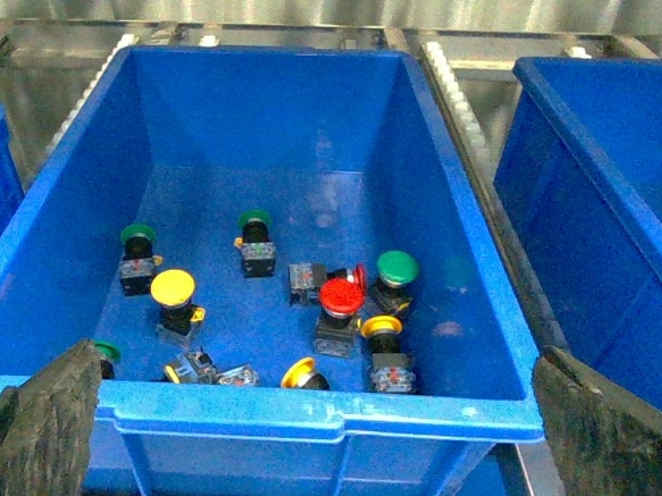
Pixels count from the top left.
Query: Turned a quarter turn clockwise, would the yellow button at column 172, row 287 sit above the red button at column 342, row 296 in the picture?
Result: yes
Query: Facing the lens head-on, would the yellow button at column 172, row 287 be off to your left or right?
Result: right
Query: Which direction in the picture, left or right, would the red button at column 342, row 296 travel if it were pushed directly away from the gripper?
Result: right
